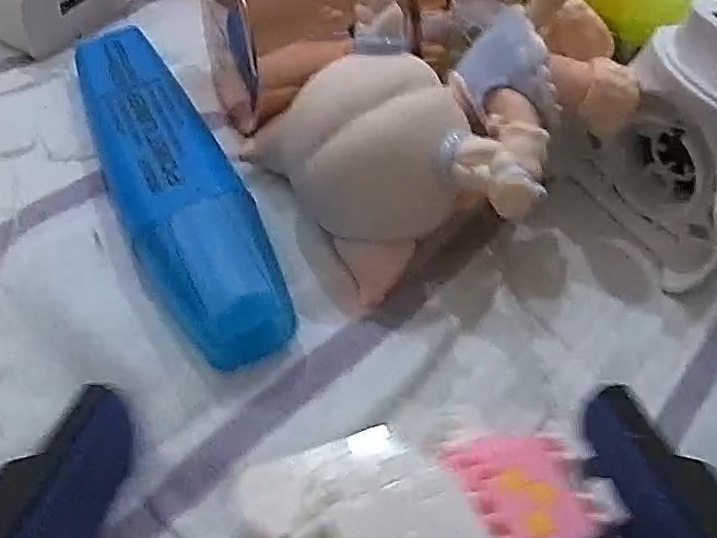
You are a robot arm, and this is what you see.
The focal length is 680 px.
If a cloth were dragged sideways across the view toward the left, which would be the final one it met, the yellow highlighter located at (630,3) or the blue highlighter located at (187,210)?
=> the blue highlighter
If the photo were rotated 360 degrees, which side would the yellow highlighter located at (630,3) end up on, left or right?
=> right
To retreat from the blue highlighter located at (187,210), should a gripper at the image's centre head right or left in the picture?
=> right
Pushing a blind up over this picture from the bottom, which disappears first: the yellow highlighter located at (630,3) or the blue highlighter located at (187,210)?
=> the blue highlighter
